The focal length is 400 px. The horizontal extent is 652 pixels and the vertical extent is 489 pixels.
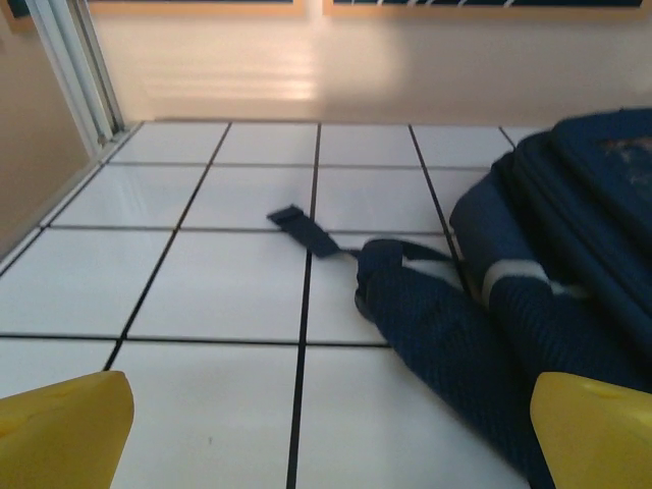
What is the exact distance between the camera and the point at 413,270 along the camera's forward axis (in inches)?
8.78

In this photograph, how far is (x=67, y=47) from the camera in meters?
0.412

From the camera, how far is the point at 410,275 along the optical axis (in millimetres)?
218

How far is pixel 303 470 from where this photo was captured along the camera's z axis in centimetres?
16.8

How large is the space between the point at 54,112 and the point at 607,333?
0.502m

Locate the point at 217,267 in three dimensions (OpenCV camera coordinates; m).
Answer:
(-0.070, 0.014, 0.266)

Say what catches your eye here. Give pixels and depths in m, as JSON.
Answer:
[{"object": "backpack", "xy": [571, 256], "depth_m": 0.196}, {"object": "padded strap", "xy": [428, 317], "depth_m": 0.203}]

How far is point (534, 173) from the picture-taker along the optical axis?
9.35 inches

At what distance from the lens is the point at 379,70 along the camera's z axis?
1.454 ft

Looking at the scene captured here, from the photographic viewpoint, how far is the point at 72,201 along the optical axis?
0.328 metres

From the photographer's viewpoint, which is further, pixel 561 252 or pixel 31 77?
pixel 31 77

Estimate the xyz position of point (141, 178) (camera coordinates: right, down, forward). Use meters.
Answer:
(-0.162, -0.060, 0.356)

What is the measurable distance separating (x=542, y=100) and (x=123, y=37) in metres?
0.470

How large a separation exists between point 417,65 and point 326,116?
11.4 centimetres

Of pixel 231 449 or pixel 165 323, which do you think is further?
pixel 165 323

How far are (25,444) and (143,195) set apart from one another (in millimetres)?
300

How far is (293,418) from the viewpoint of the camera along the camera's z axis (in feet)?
0.611

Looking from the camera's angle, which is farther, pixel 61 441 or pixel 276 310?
pixel 276 310
